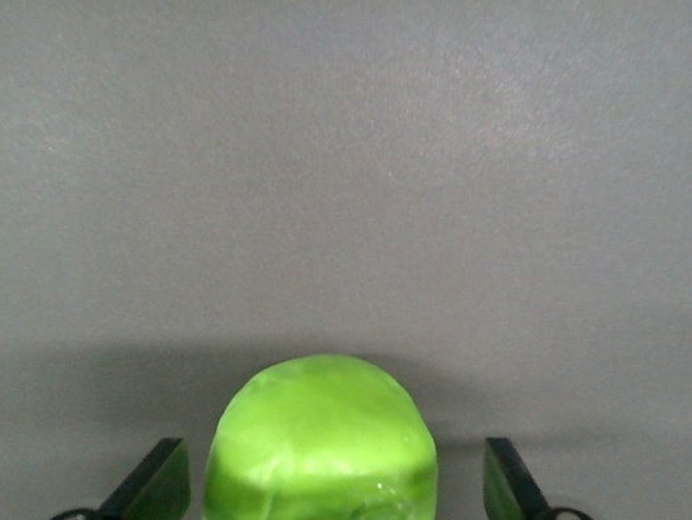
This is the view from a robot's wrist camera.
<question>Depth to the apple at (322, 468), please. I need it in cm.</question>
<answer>Approximately 12.0 centimetres.</answer>
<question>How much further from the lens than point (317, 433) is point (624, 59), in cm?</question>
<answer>Approximately 6.8 centimetres.</answer>
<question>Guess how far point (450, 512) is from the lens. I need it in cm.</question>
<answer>Approximately 19.7 centimetres.</answer>
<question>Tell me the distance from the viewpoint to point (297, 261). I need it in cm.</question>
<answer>Approximately 19.6 centimetres.</answer>
